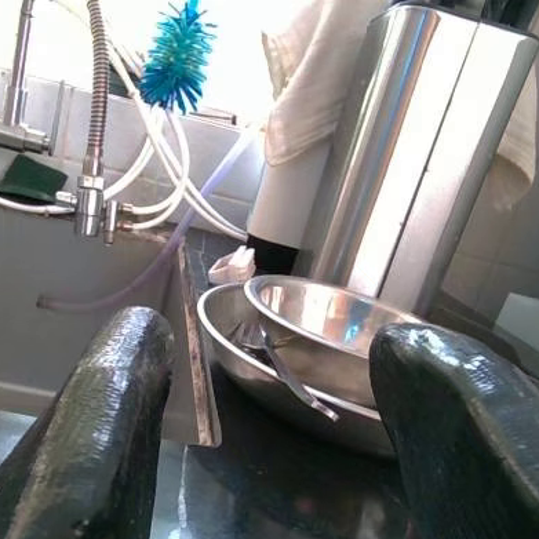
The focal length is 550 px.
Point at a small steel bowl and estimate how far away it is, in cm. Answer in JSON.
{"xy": [321, 324], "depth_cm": 36.0}
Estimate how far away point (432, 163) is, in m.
0.404
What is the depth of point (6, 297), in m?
0.626
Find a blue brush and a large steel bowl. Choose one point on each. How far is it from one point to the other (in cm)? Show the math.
Blue brush: pixel (171, 79), depth ≈ 47.3 cm
Large steel bowl: pixel (359, 430), depth ≈ 23.8 cm
Offset in the image plane ≈ 27.6 cm
Depth offset = 47.3 − 23.8 = 23.5 cm
Distance = √(offset in the image plane² + depth offset²) = √(27.6² + 23.5²) = 36.2 cm
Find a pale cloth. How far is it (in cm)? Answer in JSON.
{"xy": [313, 48], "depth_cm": 48.6}
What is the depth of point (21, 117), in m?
0.586
